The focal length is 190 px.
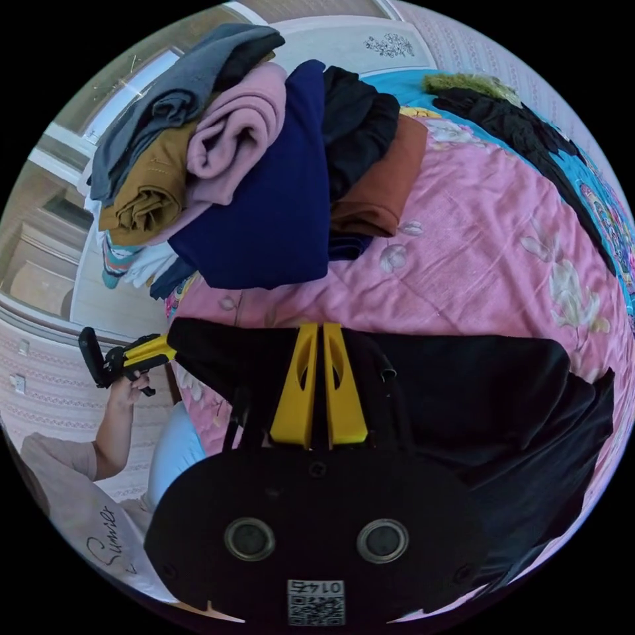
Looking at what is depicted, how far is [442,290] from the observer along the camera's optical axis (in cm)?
15.4

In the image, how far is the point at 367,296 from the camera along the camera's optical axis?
0.19 m

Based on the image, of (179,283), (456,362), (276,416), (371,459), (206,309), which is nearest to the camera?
(371,459)

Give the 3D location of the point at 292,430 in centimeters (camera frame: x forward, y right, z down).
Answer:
(6.1, -0.8, 3.9)

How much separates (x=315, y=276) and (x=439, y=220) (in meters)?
0.16

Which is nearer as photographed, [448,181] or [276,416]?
[276,416]

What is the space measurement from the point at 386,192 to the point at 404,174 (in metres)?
0.05

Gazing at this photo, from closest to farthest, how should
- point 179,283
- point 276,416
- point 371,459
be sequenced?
point 371,459 < point 276,416 < point 179,283

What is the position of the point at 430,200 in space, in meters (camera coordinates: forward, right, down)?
(0.171, 0.143, -0.149)

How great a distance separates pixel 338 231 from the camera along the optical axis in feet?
0.65

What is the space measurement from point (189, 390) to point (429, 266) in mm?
396

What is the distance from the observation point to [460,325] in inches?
5.59

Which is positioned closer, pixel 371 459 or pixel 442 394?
pixel 371 459

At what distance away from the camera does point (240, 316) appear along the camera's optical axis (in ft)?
0.86

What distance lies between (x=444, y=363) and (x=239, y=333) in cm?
23.8

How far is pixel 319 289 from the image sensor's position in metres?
0.22

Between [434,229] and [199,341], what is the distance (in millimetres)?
342

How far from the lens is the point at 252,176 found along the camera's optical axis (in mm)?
106

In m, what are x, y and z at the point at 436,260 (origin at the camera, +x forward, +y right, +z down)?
(0.160, 0.125, -0.064)

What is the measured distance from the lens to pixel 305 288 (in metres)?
0.23

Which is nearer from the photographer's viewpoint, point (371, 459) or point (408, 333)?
point (371, 459)

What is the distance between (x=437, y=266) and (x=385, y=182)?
10.1 centimetres

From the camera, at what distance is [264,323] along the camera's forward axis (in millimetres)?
246
